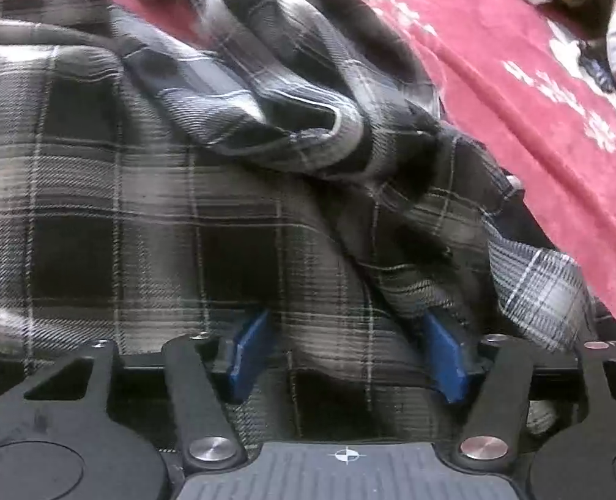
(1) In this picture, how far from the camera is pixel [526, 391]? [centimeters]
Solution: Estimated at 7 cm.
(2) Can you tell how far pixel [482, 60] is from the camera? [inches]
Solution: Estimated at 12 in.
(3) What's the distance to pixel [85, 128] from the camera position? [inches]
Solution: 5 in, roughly.
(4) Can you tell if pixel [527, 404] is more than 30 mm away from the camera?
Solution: yes
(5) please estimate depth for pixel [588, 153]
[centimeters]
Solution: Approximately 29 cm.
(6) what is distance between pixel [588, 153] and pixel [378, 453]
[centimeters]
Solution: That's roughly 31 cm.
